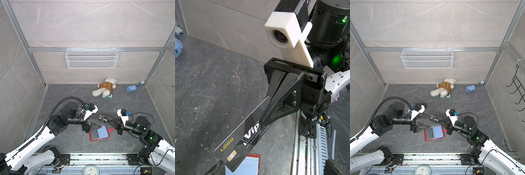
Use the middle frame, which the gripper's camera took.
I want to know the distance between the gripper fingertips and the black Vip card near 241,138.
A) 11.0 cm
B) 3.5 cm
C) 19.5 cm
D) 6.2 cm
D
